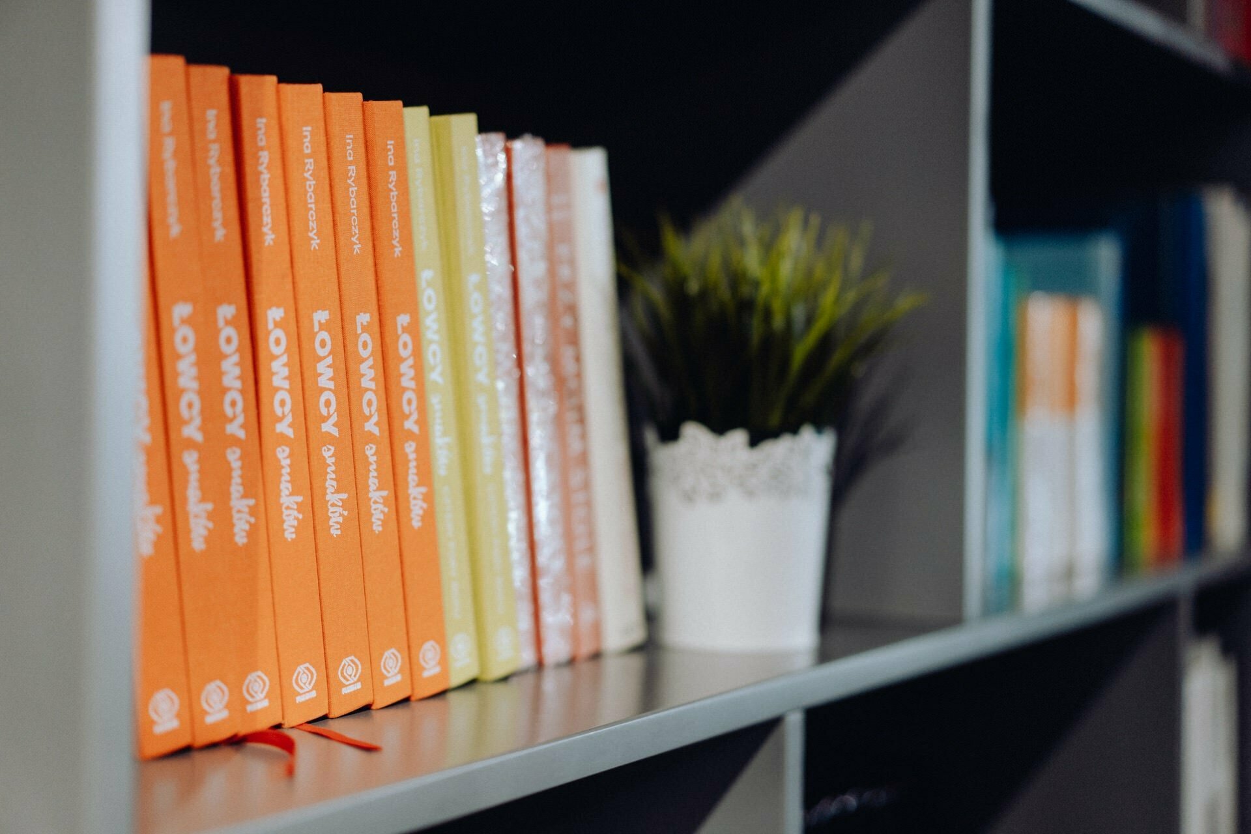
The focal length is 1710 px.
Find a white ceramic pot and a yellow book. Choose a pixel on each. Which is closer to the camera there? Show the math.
White ceramic pot: at (741, 538), depth ≈ 80.0 cm
Yellow book: at (439, 402), depth ≈ 70.4 cm
Depths: 70.4 < 80.0
Closer: yellow book
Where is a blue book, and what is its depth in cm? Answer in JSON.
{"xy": [1072, 280], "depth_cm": 115.2}
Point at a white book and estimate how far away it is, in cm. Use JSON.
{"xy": [606, 406], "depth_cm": 79.1}
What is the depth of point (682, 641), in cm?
81.2
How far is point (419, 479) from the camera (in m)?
0.689
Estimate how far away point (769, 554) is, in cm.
80.2
